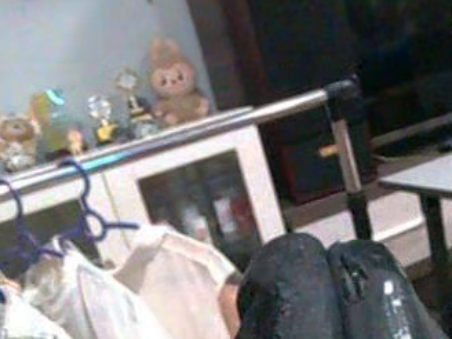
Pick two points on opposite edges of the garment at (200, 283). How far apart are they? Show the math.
Actual size ≈ 10.9 cm
Endpoints: (159, 319), (228, 260)
Size in pixels = √((228 - 159)² + (319 - 260)²) = 91 px
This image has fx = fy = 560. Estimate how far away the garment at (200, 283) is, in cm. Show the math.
Depth = focal length × actual size / size in pixels = 560 × 10.9 / 91 = 67.1 cm
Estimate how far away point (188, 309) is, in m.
0.64
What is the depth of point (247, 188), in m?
1.33
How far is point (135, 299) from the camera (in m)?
0.63
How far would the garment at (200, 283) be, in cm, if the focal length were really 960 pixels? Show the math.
Depth = focal length × actual size / size in pixels = 960 × 10.9 / 91 = 115.0 cm
